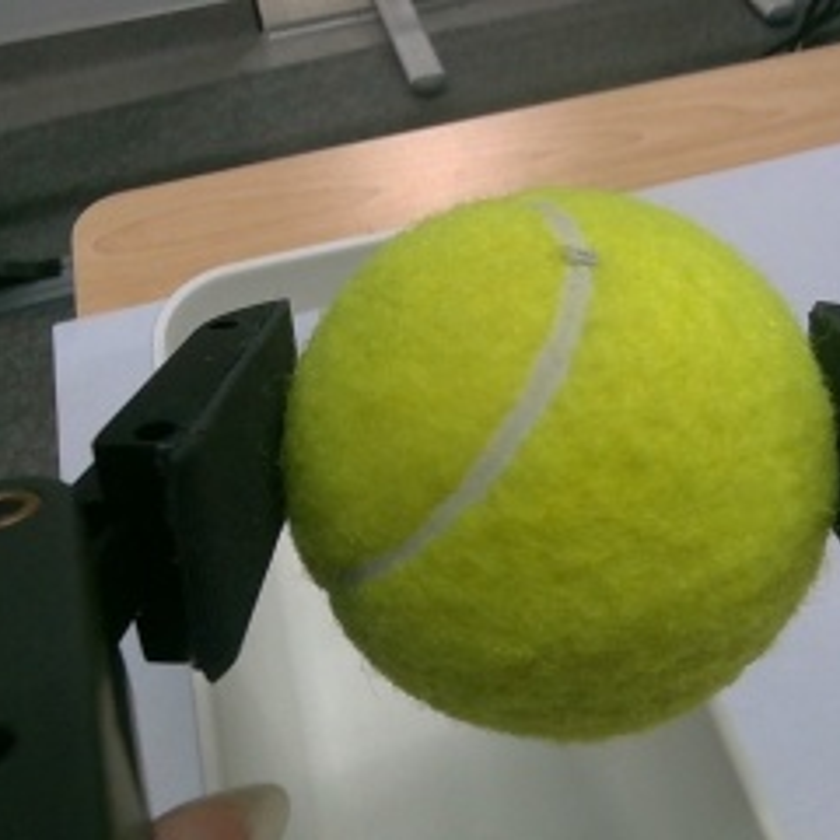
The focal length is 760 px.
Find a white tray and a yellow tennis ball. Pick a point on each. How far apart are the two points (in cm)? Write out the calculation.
White tray: at (390, 771), depth ≈ 21.8 cm
Yellow tennis ball: at (558, 432), depth ≈ 6.1 cm
Gap in the image plane ≈ 10.7 cm
Depth gap = 21.8 - 6.1 = 15.7 cm
Total distance = √(gap in the image plane² + depth gap²) = √(10.7² + 15.7²) = 19.0 cm
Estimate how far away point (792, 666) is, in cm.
23.9
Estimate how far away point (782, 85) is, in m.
0.438
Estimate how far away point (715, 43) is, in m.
1.624
